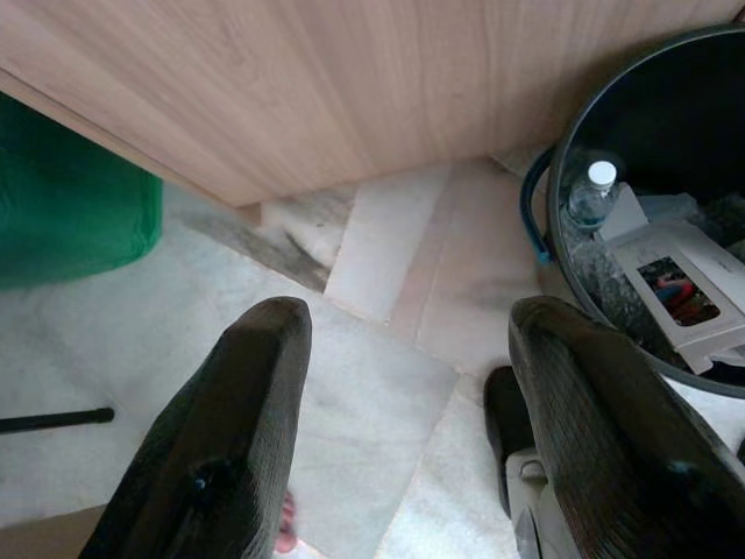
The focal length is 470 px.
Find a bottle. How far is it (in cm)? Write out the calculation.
Position in the image: (594, 195)
Edges: (576, 183), (613, 206)
Apparent size = √((613 − 576)² + (206 − 183)²) = 44 px
Actual size ≈ 5.4 cm
Distance from the camera = focal length × actual size / apparent size = 470 × 5.4 / 44 = 57.7 cm
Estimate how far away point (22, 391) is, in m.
0.832
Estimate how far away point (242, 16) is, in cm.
30.5
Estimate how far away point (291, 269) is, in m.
0.734
